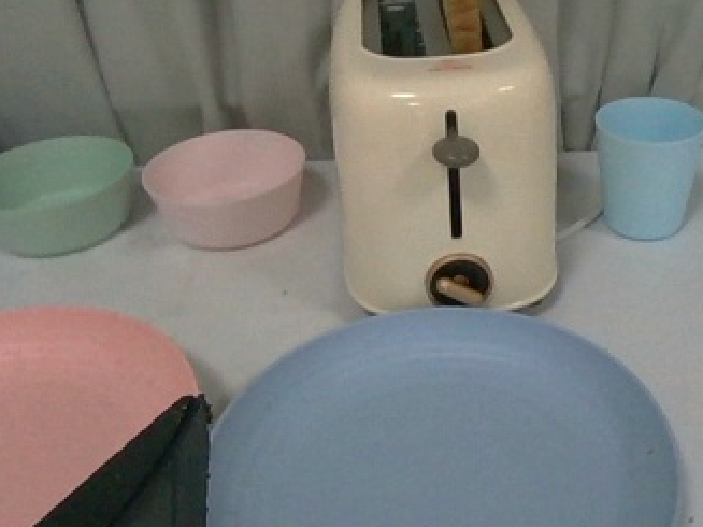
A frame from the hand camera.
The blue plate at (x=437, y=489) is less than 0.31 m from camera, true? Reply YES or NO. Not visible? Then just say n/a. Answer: NO
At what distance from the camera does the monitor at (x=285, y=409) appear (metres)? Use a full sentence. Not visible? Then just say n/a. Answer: n/a
